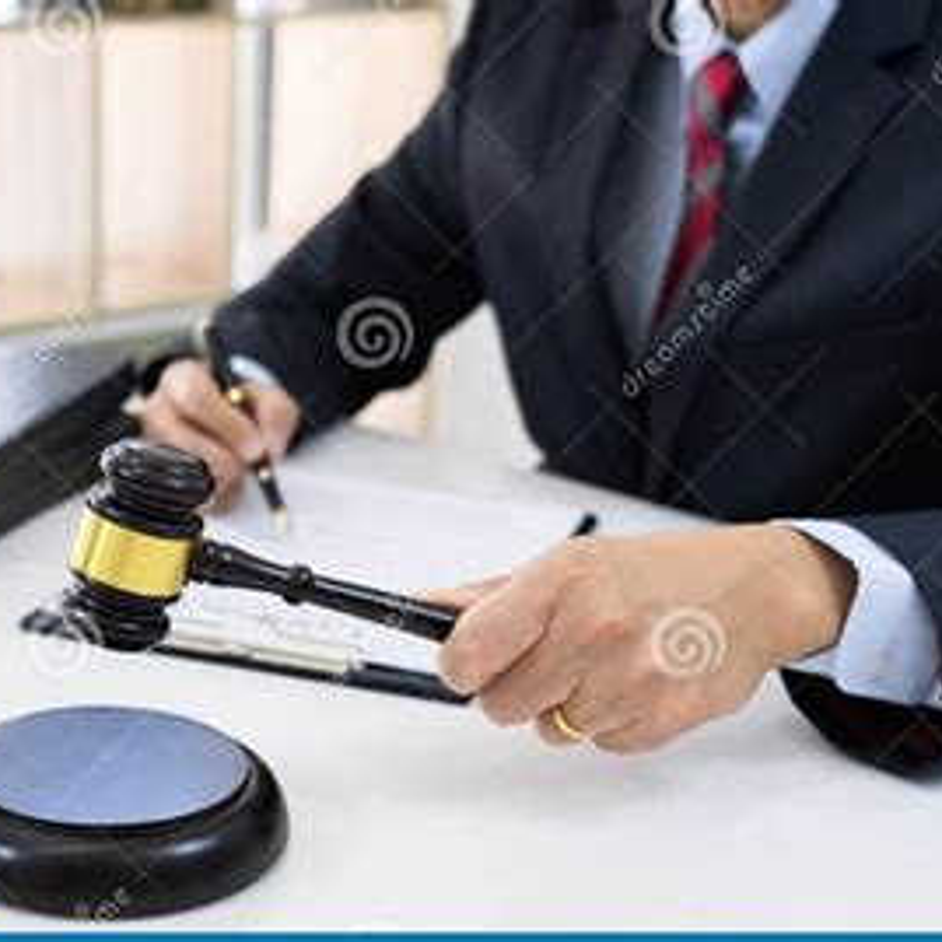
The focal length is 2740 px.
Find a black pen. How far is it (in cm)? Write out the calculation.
Position in the image: (250, 411)
Edges: (201, 323), (288, 530)
Apparent span = sqrt((288 - 201)^2 + (530 - 323)^2) = 225 px
Actual span ≈ 11.2 cm
Depth = focal length * actual span / apparent span = 2740 * 11.2 / 225 = 136.4 cm
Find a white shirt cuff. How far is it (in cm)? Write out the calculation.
Position in the image: (880, 628)
Edges: (838, 523), (908, 702)
Apparent span = sqrt((908 - 838)^2 + (702 - 523)^2) = 192 px
Actual span ≈ 7.5 cm
Depth = focal length * actual span / apparent span = 2740 * 7.5 / 192 = 107.0 cm
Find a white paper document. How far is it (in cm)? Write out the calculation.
Position in the image: (362, 558)
Edges: (173, 621), (579, 509)
Apparent span = sqrt((579 - 173)^2 + (621 - 509)^2) = 421 px
Actual span ≈ 19.1 cm
Depth = focal length * actual span / apparent span = 2740 * 19.1 / 421 = 124.3 cm
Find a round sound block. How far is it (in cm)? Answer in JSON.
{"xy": [103, 814], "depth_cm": 96.3}
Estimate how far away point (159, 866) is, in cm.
95.0
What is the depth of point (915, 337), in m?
1.321
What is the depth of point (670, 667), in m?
1.031
